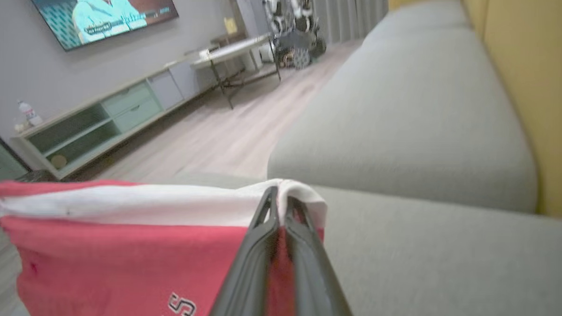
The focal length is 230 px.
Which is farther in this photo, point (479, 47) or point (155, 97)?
point (155, 97)

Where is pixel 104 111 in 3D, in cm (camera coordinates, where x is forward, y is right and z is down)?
(186.1, -141.9, -37.5)

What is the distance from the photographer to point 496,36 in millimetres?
725

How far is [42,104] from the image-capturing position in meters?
1.745

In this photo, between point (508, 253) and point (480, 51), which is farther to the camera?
point (480, 51)

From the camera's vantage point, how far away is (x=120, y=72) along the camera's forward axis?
2.206 m

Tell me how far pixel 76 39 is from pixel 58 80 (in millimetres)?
361

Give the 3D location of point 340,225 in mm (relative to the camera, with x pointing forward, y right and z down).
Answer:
(324, 85, 96)

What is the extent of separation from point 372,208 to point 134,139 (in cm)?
256.7

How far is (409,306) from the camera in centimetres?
21.4

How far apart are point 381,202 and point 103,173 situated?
2.156m

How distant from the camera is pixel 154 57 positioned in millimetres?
2461

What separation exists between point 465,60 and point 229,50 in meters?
1.951

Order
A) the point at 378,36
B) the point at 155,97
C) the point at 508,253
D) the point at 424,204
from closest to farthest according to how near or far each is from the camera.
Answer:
the point at 508,253 < the point at 424,204 < the point at 378,36 < the point at 155,97

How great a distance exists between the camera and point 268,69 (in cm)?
312.8

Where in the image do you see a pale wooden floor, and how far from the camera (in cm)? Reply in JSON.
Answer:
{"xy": [204, 136], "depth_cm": 186.3}

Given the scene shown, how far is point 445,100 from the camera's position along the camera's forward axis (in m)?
0.571

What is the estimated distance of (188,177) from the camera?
593 mm
